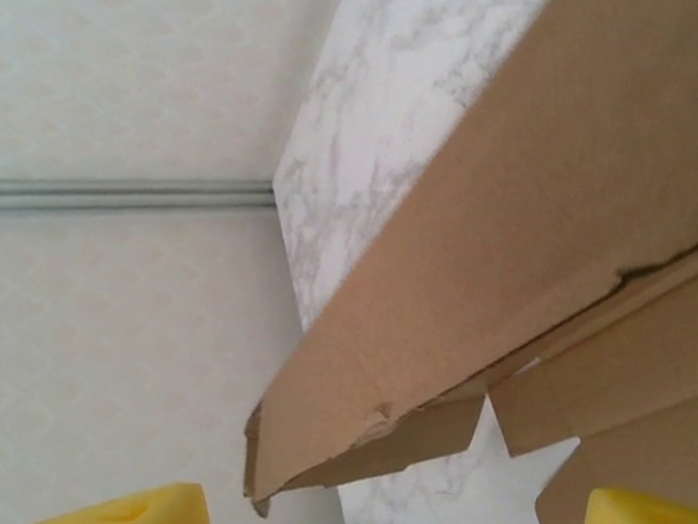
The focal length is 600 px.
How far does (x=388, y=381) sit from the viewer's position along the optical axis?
0.461ft

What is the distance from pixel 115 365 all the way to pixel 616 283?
717 mm

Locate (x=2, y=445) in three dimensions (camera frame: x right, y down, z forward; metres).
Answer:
(-0.357, 0.190, 0.638)

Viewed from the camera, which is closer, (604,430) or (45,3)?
(604,430)

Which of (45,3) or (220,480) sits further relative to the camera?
(220,480)

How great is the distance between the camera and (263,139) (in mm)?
797

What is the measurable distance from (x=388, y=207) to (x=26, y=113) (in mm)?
420

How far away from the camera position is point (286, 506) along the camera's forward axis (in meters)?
0.693

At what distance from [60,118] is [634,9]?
709 millimetres

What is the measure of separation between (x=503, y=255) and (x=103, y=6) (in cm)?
57.4

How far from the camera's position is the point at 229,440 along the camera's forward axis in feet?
2.337

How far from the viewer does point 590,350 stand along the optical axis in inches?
11.59

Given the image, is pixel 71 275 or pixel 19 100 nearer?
pixel 19 100

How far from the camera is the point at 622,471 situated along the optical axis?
0.912 ft

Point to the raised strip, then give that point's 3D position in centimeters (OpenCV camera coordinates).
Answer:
[593, 188], at (3.4, -1.0, 8.1)

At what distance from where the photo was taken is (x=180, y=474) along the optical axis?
67.7cm

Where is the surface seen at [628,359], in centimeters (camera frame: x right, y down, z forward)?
(13.2, 4.6, 27.2)

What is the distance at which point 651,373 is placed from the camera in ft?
0.855
